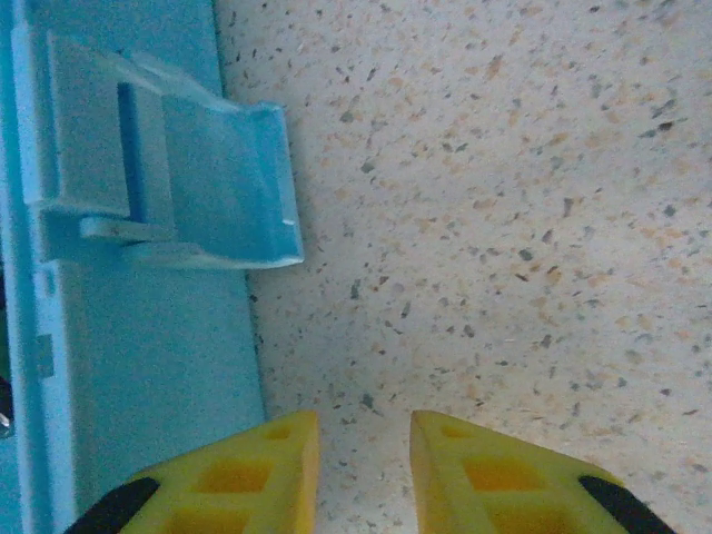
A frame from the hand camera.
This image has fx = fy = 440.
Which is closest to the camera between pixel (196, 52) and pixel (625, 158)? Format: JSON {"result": "pixel (625, 158)"}
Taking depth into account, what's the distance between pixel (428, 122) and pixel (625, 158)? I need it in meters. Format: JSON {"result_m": 0.050}
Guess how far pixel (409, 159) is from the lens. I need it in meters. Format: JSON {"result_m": 0.124}
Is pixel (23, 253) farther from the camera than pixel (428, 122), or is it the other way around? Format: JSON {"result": "pixel (428, 122)"}
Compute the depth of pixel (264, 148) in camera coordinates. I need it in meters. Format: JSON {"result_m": 0.128}
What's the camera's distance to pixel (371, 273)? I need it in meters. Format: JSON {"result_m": 0.126}
